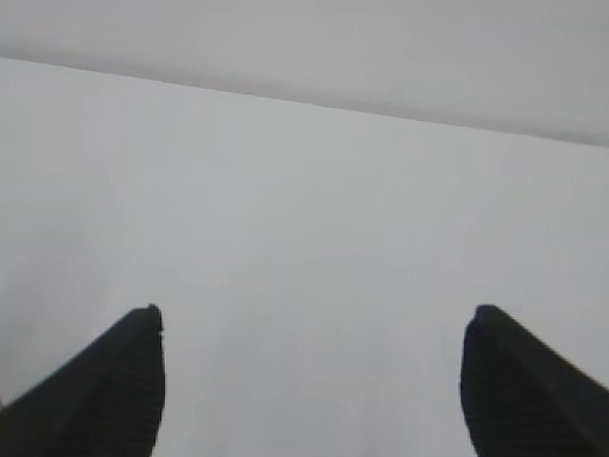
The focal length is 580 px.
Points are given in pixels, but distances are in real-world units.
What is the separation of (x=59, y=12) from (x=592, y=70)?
43.9 centimetres

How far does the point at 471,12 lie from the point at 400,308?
0.238m

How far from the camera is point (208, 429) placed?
30.3cm

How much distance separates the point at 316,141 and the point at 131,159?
14.3 centimetres

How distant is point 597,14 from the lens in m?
0.429

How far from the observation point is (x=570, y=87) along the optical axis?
47.9 cm

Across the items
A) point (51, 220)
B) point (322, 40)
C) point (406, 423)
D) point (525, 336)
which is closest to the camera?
point (525, 336)

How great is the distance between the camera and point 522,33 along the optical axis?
448mm

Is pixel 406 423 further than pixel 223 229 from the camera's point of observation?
No

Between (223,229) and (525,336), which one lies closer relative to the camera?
(525,336)

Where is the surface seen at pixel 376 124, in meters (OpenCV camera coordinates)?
(0.062, -0.089, 0.492)

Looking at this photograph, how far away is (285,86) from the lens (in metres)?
0.511

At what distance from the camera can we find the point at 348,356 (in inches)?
13.29

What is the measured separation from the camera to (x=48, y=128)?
451mm

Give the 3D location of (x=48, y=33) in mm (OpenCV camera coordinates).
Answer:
(-219, -167, 501)

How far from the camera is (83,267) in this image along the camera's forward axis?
0.365 meters

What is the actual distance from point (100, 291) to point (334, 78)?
0.266 m

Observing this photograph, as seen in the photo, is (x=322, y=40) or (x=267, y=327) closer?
(x=267, y=327)

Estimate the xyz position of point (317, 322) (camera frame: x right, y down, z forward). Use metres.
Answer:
(0.008, 0.056, 0.352)

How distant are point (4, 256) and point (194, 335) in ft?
0.432

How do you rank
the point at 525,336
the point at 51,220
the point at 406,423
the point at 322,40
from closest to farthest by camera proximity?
the point at 525,336 → the point at 406,423 → the point at 51,220 → the point at 322,40

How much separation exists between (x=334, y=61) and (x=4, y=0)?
27.6cm

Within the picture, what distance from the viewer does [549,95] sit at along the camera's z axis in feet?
1.597
